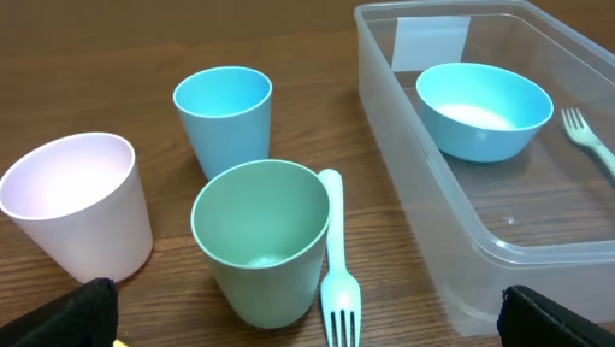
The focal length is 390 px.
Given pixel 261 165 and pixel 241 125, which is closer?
pixel 261 165

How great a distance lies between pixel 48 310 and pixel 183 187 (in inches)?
10.75

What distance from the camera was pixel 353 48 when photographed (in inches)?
21.47

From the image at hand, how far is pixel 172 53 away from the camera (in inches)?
21.47

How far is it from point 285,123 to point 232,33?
9.57 inches

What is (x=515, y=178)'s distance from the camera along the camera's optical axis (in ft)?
1.126

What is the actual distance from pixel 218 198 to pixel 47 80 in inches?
16.15

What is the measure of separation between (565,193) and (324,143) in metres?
0.216

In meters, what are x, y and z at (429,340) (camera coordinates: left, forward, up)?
(-0.074, 0.240, -0.102)

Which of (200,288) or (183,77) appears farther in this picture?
(183,77)

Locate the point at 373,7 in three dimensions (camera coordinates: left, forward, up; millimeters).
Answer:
(-67, 387, 167)

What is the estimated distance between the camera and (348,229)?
305 millimetres

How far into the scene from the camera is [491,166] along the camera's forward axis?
355 millimetres

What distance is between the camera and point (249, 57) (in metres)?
0.531

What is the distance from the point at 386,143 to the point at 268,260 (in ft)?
0.471

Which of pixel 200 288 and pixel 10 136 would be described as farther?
pixel 10 136

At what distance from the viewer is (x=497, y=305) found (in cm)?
21.0

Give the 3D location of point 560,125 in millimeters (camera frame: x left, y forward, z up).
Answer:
(-261, 396, 49)

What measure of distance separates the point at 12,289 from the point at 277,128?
0.827ft

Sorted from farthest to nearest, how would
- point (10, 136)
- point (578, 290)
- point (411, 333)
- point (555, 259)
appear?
1. point (10, 136)
2. point (411, 333)
3. point (578, 290)
4. point (555, 259)

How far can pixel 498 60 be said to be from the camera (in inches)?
17.03

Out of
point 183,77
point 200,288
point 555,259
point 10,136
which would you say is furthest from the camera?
point 183,77

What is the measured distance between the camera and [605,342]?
65 millimetres
